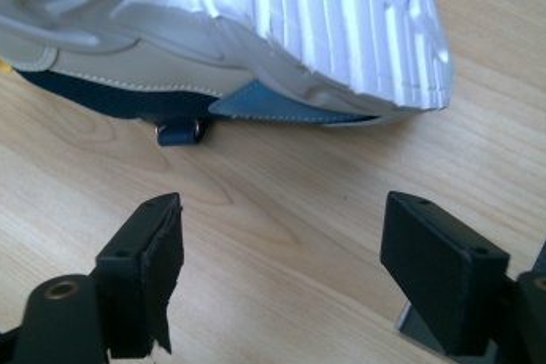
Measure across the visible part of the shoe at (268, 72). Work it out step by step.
Real size ~ 18.0 cm
Endpoints: (18, 72), (451, 72)
Apparent size = 451 - 18 = 433 px
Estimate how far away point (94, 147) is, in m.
0.191
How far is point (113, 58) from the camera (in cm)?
12.3
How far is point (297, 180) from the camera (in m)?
0.179
